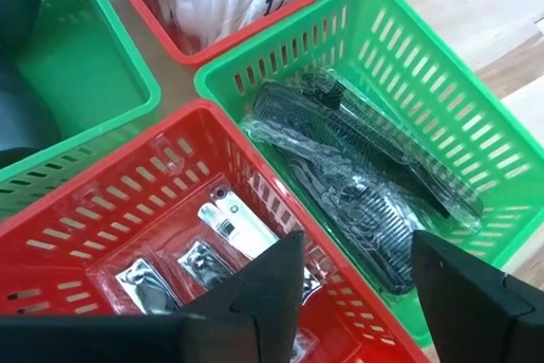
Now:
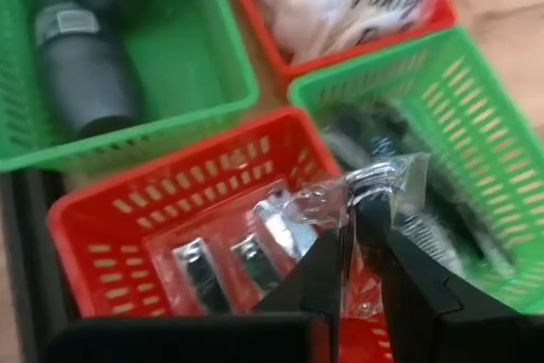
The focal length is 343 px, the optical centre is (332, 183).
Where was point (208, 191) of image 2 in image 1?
[141, 206]
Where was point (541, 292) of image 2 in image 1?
[507, 241]
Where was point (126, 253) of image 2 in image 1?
[66, 290]
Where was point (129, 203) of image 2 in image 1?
[51, 238]
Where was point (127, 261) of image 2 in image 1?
[69, 299]
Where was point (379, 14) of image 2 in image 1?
out of view
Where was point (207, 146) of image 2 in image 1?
[113, 162]
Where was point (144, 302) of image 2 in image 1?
hidden
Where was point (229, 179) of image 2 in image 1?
[161, 189]
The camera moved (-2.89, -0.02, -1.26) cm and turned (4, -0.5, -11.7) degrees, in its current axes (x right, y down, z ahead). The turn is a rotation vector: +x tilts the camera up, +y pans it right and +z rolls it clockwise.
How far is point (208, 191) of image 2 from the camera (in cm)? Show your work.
Match in image 1: (141, 206)
Lens distortion: small
With the camera's turn undone = (141, 206) rotated by (-4, 0.5, 11.7) degrees = (141, 191)
Parallax in x = 141 − 208 = -67 px
Pixels from centre = 141 − 332 = -191 px
Depth = (focal length × move right − pixels from centre × move ahead) ÷ parallax = (343 × (-2.89) − (-191) × (-1.26)) ÷ (-67) = (-991.27 − 240.66) ÷ (-67) = -1231.93 ÷ (-67) = 18.4 cm
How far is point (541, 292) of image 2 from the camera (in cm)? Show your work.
Match in image 1: (507, 241)
Lens distortion: small
With the camera's turn undone = (507, 241) rotated by (-4, 0.5, 11.7) degrees = (496, 302)
Parallax in x = 496 − 541 = -45 px
Pixels from centre = 496 − 332 = 164 px
Depth = (focal length × move right − pixels from centre × move ahead) ÷ parallax = (343 × (-2.89) − 164 × (-1.26)) ÷ (-45) = (-991.27 − (-206.64)) ÷ (-45) = -784.63 ÷ (-45) = 17.4 cm
